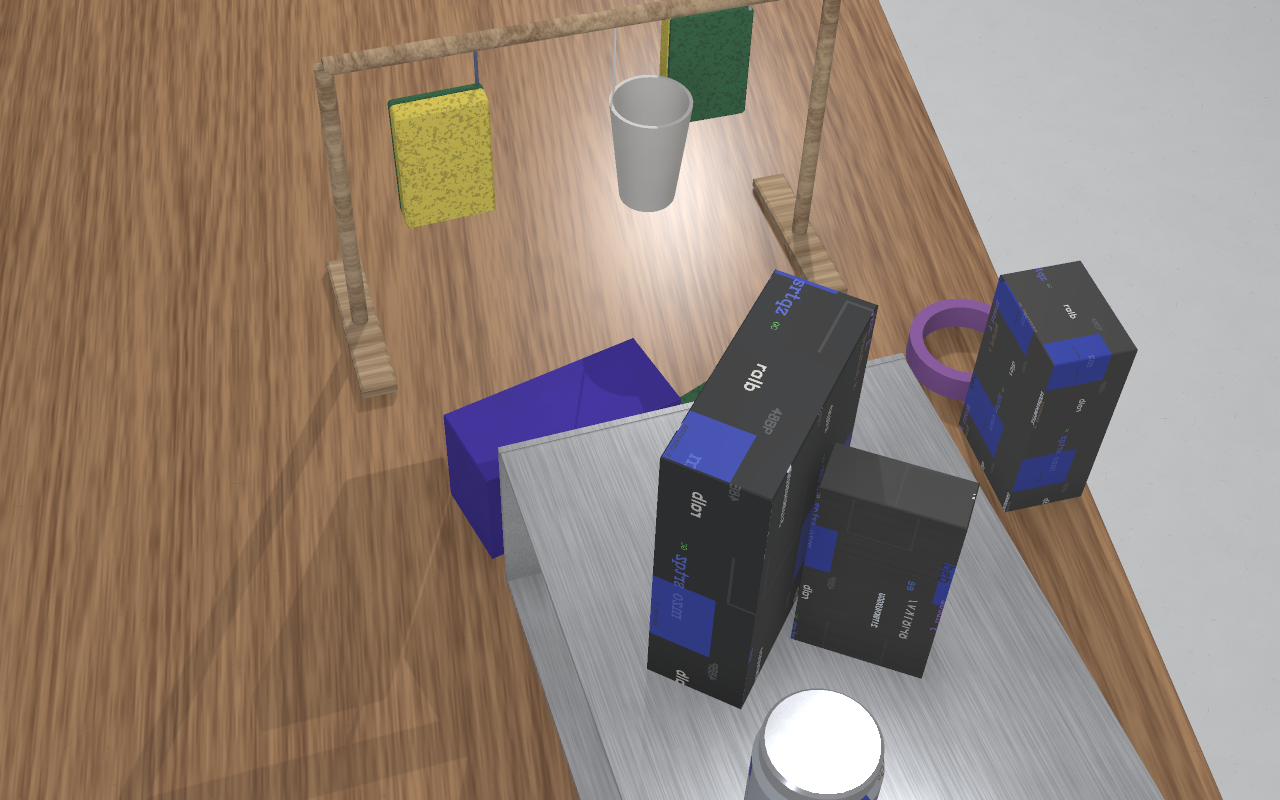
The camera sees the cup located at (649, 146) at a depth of 1.26 m.
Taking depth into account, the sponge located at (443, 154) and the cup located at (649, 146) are 0.16 m apart.
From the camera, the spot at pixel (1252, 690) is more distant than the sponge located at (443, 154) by 0.89 m.
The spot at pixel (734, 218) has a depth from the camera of 1.49 m.
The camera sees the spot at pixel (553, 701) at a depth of 1.14 m.
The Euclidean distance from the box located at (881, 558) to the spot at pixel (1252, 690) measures 1.42 m.
